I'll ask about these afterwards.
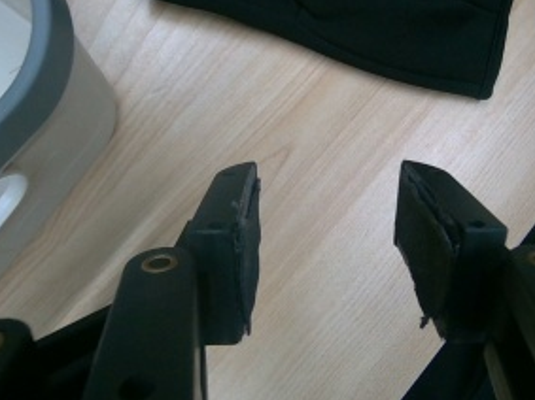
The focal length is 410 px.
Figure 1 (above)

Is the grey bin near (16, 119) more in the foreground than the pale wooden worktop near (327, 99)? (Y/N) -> Y
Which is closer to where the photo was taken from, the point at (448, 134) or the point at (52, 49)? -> The point at (52, 49) is in front.
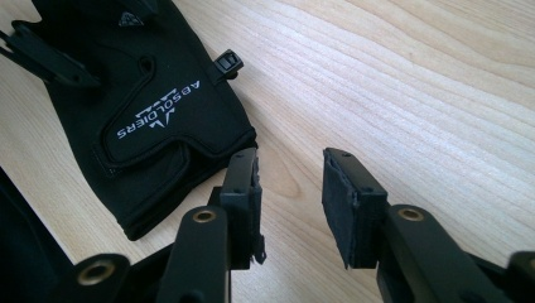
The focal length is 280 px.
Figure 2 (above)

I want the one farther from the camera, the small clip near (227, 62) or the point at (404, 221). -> The small clip near (227, 62) is further away.
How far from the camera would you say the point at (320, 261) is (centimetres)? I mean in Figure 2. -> It's roughly 14.0 centimeters from the lens.
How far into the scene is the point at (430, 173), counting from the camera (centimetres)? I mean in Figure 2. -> The point at (430, 173) sits about 14.2 centimeters away.
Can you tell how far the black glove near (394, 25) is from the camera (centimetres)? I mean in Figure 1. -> Approximately 19.9 centimeters.
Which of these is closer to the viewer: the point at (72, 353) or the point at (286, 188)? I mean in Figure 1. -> Pretty sure it's the point at (72, 353).
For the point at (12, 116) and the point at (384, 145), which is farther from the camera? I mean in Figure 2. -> It's the point at (12, 116).
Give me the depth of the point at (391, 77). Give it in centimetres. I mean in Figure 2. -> I'd say 15.9 centimeters.
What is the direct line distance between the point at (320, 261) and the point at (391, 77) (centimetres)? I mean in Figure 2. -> Looks like 11.1 centimeters.
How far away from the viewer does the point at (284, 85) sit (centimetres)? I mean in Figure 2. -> About 17.0 centimeters from the camera.
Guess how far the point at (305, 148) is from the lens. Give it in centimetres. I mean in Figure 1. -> Around 20.3 centimeters.
